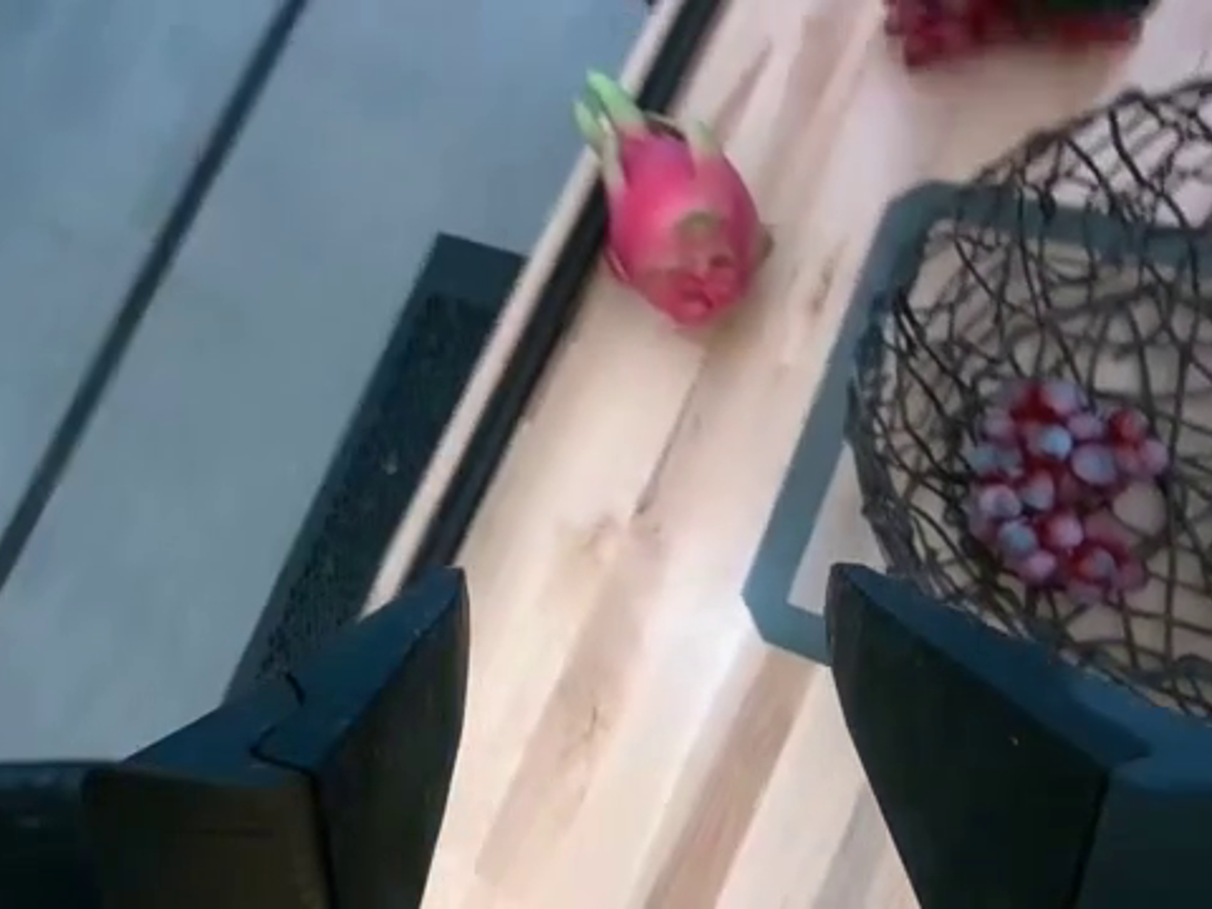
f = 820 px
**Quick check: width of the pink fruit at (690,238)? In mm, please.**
72 mm

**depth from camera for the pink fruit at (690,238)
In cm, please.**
45.2 cm

